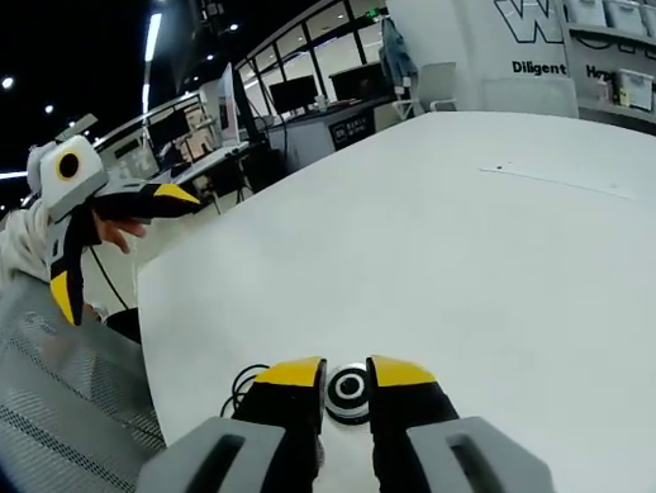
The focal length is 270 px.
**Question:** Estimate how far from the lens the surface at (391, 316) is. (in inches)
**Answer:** 8.7in

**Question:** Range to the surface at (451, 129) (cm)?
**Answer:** 66.5cm

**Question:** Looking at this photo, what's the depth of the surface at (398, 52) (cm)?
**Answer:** 185.6cm

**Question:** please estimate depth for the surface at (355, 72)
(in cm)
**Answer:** 279.3cm

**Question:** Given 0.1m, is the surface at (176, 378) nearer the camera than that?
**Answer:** No

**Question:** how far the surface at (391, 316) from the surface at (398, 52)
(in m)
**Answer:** 2.469m

